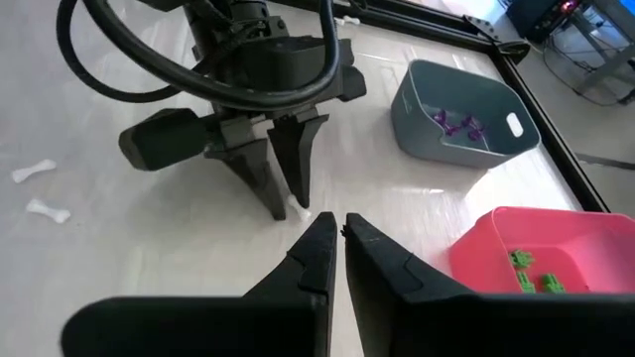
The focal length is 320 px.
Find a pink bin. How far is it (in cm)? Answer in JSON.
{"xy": [578, 243], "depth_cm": 33.7}
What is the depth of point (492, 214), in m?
0.25
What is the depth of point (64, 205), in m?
0.22
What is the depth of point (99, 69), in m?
0.29
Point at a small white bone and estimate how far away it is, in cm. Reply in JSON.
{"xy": [36, 207], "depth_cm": 21.2}
